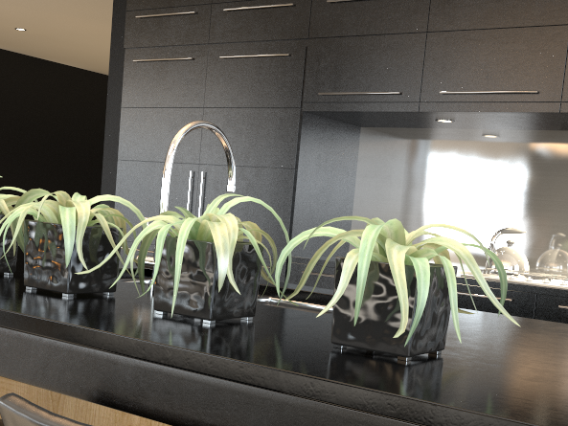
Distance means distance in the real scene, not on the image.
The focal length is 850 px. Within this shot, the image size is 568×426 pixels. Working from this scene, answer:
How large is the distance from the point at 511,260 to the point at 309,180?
1274mm

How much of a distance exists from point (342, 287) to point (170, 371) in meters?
0.29

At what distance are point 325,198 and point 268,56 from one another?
0.89 m

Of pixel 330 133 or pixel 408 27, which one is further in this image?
pixel 330 133

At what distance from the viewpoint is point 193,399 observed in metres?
1.21

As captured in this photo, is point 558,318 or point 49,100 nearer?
point 558,318

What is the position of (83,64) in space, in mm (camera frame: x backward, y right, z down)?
(-9774, -2272, -1668)

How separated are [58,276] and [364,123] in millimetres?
3629

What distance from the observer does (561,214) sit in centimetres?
470

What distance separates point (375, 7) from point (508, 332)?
3.13 m

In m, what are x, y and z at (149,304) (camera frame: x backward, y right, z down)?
(-1.71, -0.27, 0.19)

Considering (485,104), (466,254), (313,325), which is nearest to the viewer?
(466,254)

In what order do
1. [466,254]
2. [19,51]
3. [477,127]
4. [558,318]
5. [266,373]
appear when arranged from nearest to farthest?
[266,373] → [466,254] → [558,318] → [477,127] → [19,51]

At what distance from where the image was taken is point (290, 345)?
4.43ft

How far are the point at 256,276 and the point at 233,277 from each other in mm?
152

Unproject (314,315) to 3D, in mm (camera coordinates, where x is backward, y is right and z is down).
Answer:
(-1786, 65, 218)

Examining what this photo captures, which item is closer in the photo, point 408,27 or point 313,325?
point 313,325

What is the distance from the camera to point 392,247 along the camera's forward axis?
1265mm

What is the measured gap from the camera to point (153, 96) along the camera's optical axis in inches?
216

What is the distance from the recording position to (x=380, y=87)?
458 cm

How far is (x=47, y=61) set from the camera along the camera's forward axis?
380 inches

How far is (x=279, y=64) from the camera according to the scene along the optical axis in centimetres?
495

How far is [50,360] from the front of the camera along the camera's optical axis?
1389 millimetres
